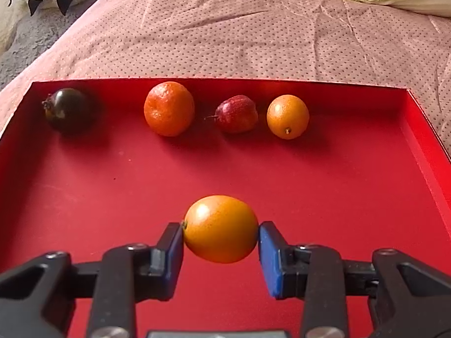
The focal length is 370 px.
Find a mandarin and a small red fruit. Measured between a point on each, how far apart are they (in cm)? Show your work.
Mandarin: pixel (168, 108), depth: about 26.8 cm
Small red fruit: pixel (236, 114), depth: about 27.8 cm
Difference across the image: about 5.0 cm
Depth difference = 27.8 - 26.8 = 1.0 cm
Distance = sqrt(difference across the image^2 + depth difference^2) = sqrt(5.0^2 + 1.0^2) = 5.1 cm
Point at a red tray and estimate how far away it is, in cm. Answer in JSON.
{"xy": [337, 193], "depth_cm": 25.6}
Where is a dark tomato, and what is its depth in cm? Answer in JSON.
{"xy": [72, 110], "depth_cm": 26.8}
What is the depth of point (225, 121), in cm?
28.0
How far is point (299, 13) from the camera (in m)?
0.435
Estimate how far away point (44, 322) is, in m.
0.061
